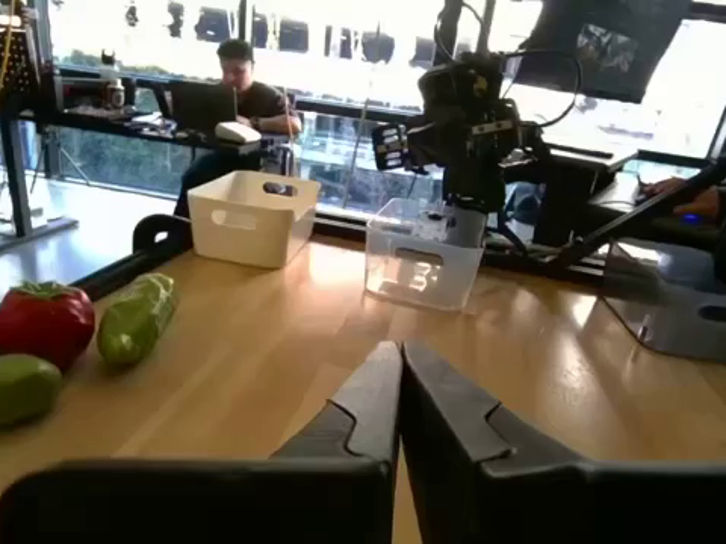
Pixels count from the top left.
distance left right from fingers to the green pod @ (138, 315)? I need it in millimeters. It comes to 189 millimeters left.
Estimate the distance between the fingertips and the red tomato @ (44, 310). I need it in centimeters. It's 34.1 centimeters.
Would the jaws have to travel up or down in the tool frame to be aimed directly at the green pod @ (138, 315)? Go down.
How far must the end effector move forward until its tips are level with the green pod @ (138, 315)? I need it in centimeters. About 26.5 centimeters, forward only.
